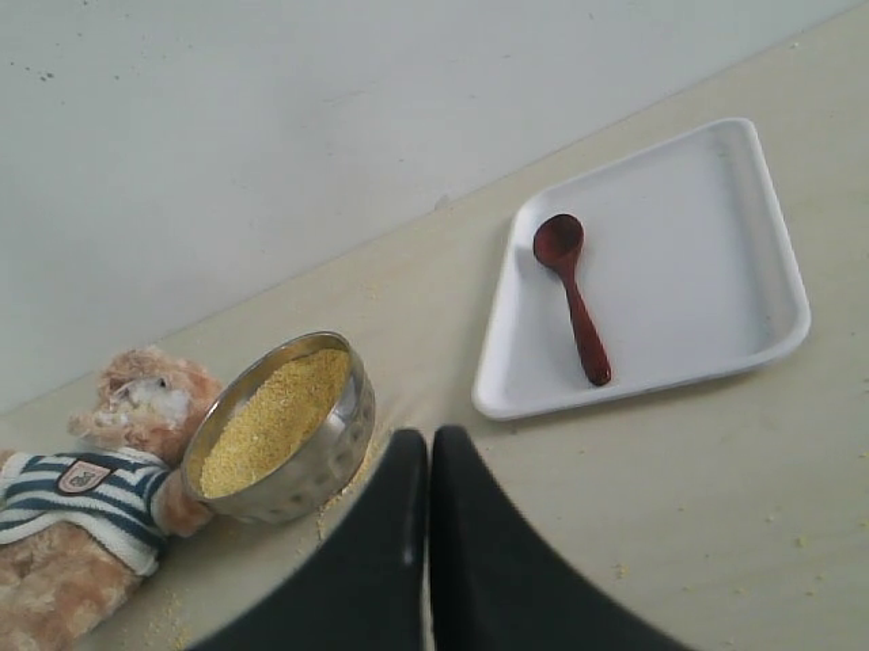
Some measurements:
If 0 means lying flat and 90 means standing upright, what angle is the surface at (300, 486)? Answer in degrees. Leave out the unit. 72
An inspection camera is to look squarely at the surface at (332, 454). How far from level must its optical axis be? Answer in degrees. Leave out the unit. 17
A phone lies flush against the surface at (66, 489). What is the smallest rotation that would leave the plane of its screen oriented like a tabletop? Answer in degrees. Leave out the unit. 32
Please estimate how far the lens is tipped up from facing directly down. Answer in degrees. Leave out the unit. 60
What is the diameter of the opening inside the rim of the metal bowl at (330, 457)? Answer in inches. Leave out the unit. 5
